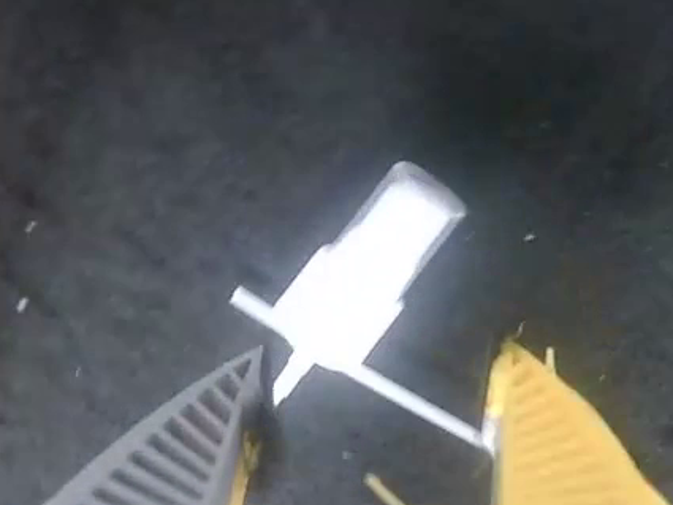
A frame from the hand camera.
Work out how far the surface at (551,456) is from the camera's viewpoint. 10 cm
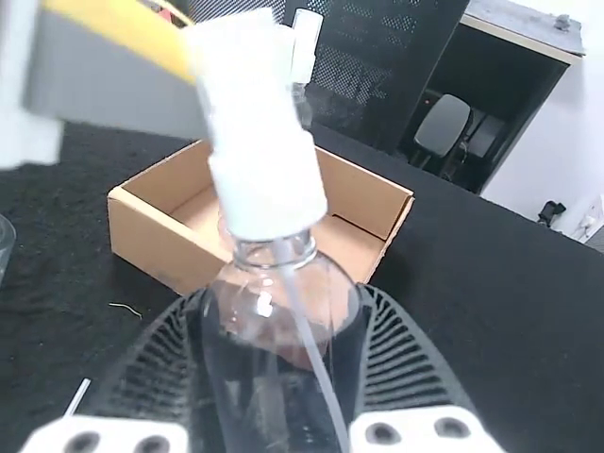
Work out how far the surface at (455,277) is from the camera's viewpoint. 33 cm
